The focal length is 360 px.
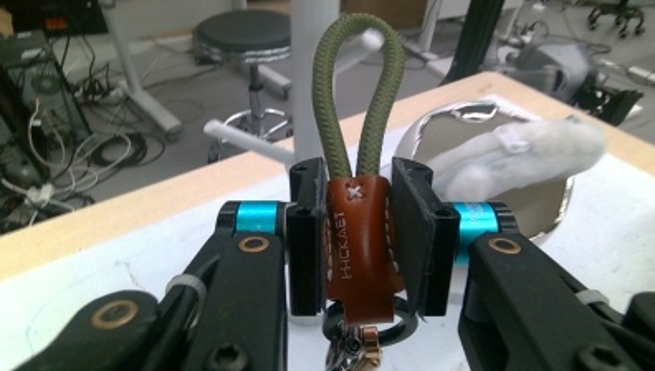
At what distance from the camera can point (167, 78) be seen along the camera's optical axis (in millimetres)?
1800

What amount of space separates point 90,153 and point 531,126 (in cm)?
149.4

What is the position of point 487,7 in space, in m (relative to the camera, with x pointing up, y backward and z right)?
(0.645, -1.294, 0.578)

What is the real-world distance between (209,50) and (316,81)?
37.40 inches

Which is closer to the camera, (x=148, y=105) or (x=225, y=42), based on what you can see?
(x=225, y=42)

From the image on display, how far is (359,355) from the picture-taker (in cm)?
9.9

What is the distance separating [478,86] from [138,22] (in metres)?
1.434

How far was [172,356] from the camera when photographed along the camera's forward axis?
2.28 inches

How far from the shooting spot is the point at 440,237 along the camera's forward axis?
0.255 ft

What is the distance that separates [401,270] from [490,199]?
0.168 m

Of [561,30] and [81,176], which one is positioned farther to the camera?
[561,30]

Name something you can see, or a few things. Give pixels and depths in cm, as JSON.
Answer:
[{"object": "keychain", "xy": [359, 237], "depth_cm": 9.7}]

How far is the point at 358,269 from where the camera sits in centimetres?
9.6

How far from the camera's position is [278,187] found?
373mm

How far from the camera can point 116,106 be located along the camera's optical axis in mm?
1576

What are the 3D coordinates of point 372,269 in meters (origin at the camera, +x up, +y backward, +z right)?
(-0.022, -0.096, 0.012)

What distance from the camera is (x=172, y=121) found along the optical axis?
1.401 metres

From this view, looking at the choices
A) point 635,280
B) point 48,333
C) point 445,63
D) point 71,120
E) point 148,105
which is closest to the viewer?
point 48,333
